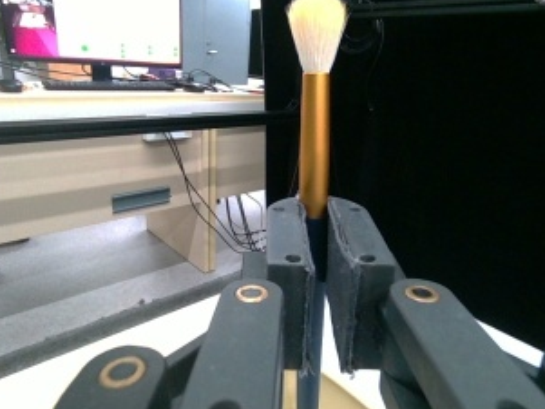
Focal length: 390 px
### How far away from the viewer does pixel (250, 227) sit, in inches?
It's roughly 72.4 in from the lens.

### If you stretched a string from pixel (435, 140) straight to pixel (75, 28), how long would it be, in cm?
The distance is about 127.3 cm.

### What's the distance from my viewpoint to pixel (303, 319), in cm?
The camera is 8.0 cm from pixel (303, 319).

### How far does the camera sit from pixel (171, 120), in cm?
That's 100.8 cm.

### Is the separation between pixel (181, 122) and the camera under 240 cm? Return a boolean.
true

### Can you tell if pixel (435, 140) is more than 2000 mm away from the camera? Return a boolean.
false

